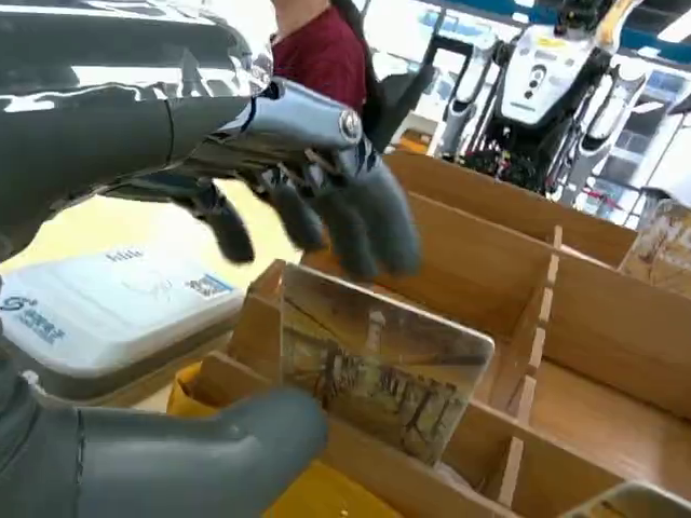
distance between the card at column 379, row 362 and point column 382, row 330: 11mm
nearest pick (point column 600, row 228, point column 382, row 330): Point column 382, row 330
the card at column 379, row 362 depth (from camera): 119mm
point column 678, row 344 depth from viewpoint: 204mm
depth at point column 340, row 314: 116mm
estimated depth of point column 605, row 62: 1217mm
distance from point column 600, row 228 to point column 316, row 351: 179mm
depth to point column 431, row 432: 124mm
